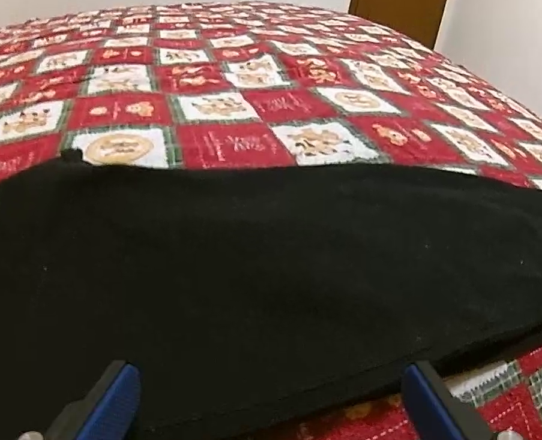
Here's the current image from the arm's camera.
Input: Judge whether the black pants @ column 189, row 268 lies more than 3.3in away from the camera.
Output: Yes.
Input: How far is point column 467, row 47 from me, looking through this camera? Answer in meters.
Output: 2.292m.
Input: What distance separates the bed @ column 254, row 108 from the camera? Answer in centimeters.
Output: 36.5cm.
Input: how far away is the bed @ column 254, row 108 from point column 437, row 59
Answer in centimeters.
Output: 75.8cm.
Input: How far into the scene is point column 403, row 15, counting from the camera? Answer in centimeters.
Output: 237.5cm.
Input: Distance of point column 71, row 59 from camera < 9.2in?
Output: No.
